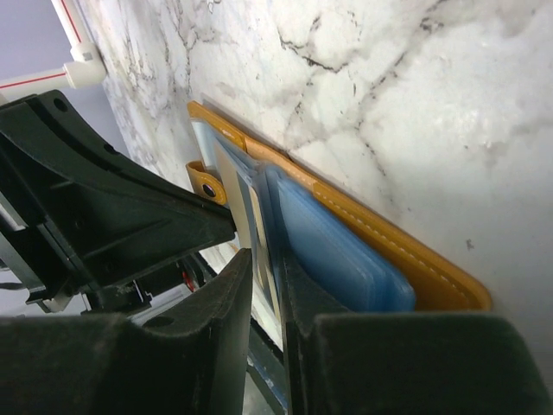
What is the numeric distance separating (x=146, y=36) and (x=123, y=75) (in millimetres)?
167

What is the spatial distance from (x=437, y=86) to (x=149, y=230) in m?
0.16

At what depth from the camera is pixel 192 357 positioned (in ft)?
0.15

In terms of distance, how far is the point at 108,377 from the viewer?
3.1 centimetres

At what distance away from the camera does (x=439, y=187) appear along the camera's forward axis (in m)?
0.07

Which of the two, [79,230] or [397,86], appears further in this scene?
[79,230]

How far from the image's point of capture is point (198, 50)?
160 millimetres

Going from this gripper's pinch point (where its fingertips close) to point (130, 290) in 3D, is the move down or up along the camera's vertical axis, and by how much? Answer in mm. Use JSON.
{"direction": "down", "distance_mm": 93}

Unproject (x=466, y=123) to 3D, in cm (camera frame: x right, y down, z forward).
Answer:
(3.5, -1.6, 6.2)

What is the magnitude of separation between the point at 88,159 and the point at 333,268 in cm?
14.4

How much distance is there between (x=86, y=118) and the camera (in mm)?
655

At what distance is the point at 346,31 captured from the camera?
0.08 metres

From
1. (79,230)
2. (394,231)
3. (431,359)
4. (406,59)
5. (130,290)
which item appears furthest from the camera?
(130,290)

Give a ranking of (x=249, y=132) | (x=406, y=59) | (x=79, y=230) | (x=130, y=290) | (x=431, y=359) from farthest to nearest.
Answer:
1. (x=130, y=290)
2. (x=79, y=230)
3. (x=249, y=132)
4. (x=406, y=59)
5. (x=431, y=359)

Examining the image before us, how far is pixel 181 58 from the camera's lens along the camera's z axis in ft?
0.61

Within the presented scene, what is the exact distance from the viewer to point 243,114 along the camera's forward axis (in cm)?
14.4

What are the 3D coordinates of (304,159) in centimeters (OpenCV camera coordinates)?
(0.9, -1.7, 11.6)

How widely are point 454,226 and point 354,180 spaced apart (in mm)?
31

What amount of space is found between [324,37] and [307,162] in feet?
0.13

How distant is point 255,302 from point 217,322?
0.19 meters

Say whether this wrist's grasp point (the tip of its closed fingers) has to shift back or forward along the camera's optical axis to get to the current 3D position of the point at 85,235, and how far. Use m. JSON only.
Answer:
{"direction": "forward", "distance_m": 0.028}

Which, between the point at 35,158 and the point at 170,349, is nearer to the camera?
the point at 170,349

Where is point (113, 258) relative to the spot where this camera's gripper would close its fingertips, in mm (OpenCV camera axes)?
(-87, 8, 42)

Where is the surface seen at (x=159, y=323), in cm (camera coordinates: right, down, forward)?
(-2.4, 2.3, 6.8)

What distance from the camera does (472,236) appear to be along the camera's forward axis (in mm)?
71

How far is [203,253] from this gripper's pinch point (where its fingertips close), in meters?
0.23

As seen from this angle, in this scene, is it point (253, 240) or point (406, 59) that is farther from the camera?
point (253, 240)
